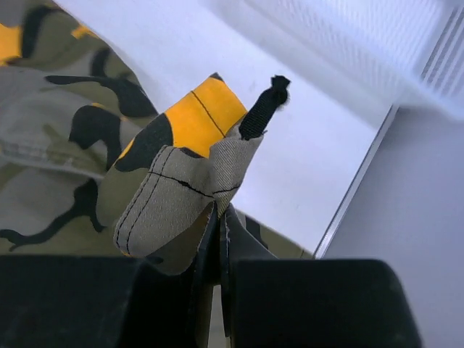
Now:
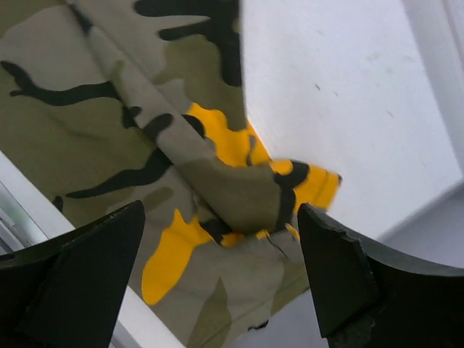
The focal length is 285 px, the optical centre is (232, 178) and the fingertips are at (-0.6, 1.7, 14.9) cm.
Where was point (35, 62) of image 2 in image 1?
[17, 221]
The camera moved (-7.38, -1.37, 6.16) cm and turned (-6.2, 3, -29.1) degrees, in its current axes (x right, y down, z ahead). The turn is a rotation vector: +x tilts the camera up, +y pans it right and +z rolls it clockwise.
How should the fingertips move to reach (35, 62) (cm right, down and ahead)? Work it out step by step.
Match in image 1: (17, 221)
Lens distortion: small
Without the rotation = (17, 221) rotated by (6.2, -3, 29.1) degrees = (5, 73)
Parallax in x = 5 - 35 = -30 px
Pixels from centre = 5 - 232 = -227 px
Depth = (focal length · move right - pixels from centre · move ahead) / parallax = (285 · (-7.38) - (-227) · 6.16) / (-30) = (-2103.3 - (-1398.32)) / (-30) = -704.98 / (-30) = 23.5 cm
Right of the camera ≈ -16.5 cm
Down from the camera ≈ -9.7 cm
From the fingertips = (right, down, depth) - fingertips = (-16.5, -9.7, 23.5) - (-0.6, 1.7, 14.9) = (-15.9, -11.4, 8.6) cm
Between the fingers? no
